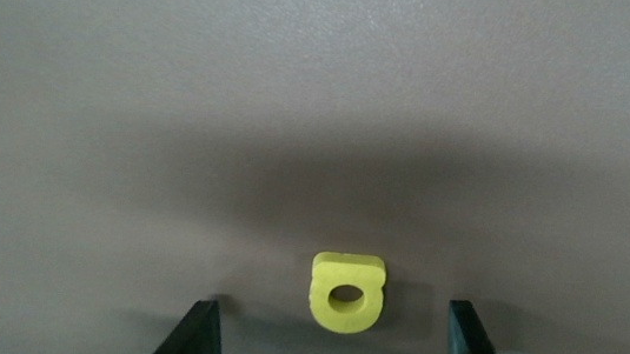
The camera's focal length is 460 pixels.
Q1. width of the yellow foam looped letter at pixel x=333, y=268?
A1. My estimate is 23 millimetres.

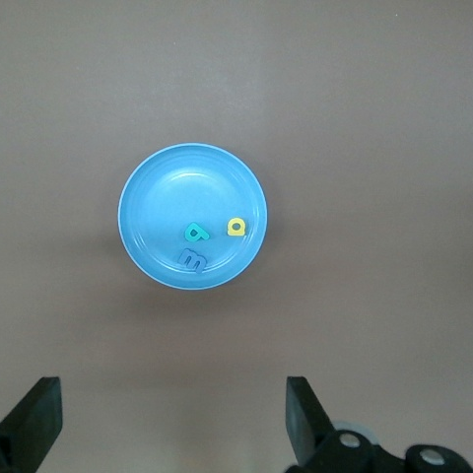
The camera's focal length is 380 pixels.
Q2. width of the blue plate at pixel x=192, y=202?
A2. My estimate is 198 millimetres.

